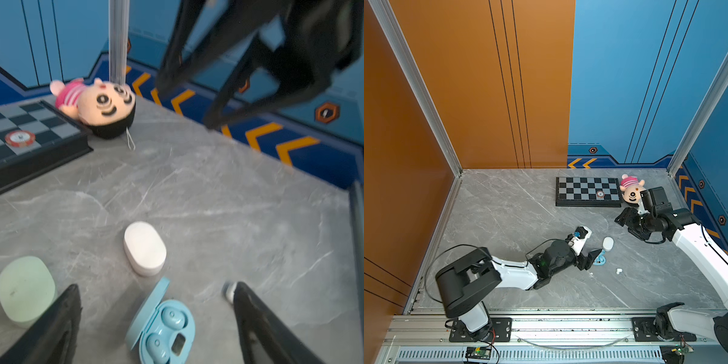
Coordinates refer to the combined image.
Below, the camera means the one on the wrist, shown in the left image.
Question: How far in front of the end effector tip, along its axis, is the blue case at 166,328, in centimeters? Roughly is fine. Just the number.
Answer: 4

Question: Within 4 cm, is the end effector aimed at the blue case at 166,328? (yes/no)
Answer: No.

